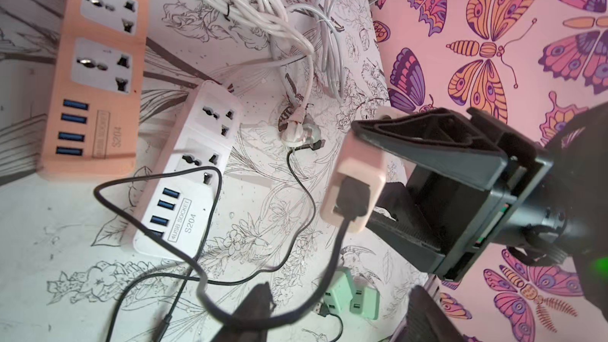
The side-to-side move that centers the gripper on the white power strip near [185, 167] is 14 centimetres left.
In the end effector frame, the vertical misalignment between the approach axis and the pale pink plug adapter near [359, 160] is 3 centimetres up.
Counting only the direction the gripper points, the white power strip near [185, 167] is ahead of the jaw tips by 14 centimetres.
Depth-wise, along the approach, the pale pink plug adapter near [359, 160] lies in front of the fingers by 5 centimetres.
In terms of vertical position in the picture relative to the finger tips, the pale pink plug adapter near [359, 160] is further up.
